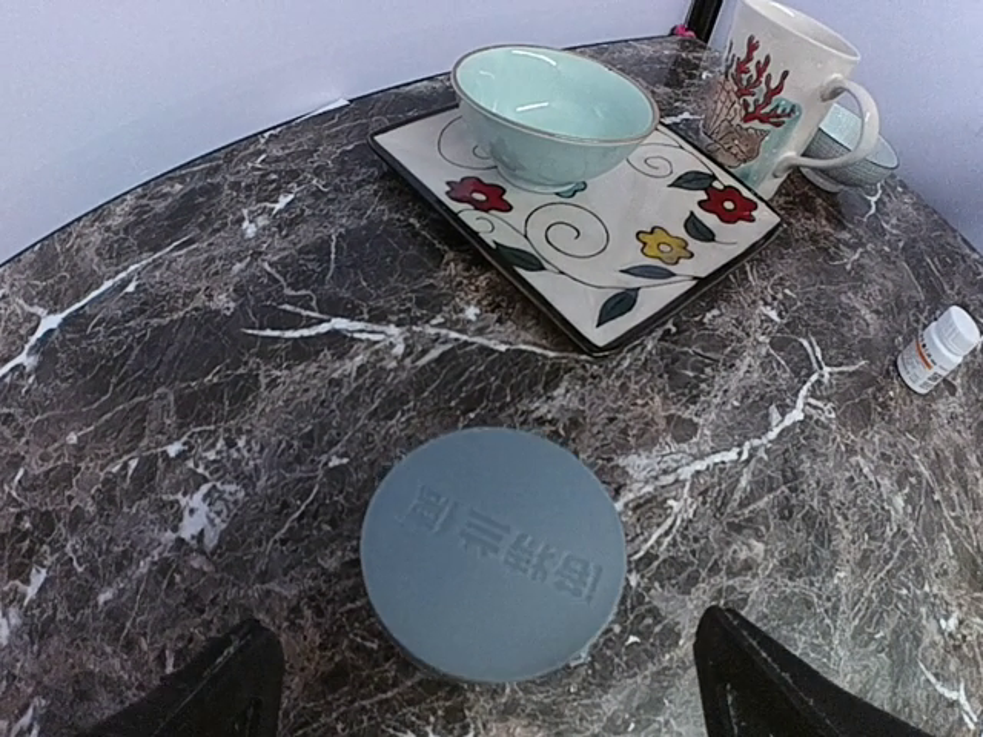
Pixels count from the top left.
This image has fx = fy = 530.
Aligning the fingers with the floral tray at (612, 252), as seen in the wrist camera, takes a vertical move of 0.03 meters up.
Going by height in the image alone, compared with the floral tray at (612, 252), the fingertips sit lower.
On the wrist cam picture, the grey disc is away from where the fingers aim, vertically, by 0.02 meters up.
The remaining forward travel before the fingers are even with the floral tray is 0.22 meters.
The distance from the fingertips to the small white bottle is 0.33 meters.
